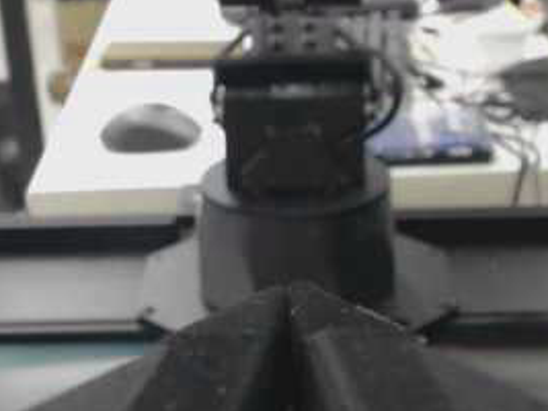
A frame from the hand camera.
> Does point (351,148) lie beyond 33 centimeters of the camera? Answer yes or no.
Yes
> what depth is point (382,294) at
About 76.5 centimeters
> Estimate the true distance between point (382,294) and point (323,179).
About 8.5 centimeters
> the depth at point (448,405)?
About 10.4 centimeters
> Between point (345,109) and point (351,148), what's the distance?
About 2.5 centimeters
> Checking: how far is point (448,405) from point (274,93)?
About 60.2 centimeters
